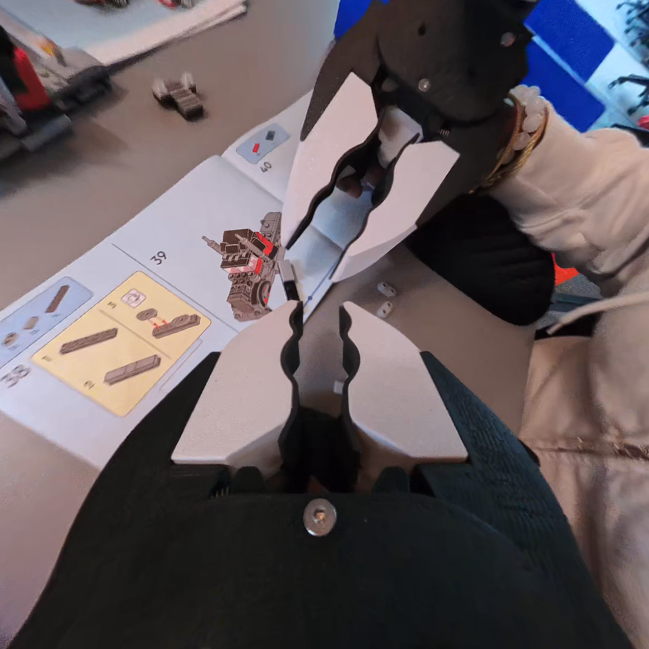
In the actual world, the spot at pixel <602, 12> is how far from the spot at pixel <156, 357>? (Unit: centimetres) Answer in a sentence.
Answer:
I get 588.9 cm.
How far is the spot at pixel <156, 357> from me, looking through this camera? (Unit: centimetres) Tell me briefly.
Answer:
Maybe 15.6 cm.
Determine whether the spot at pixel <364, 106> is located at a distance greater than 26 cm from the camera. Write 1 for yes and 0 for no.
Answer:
0
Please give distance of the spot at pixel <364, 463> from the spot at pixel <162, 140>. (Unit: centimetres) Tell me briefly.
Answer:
~24.8 cm
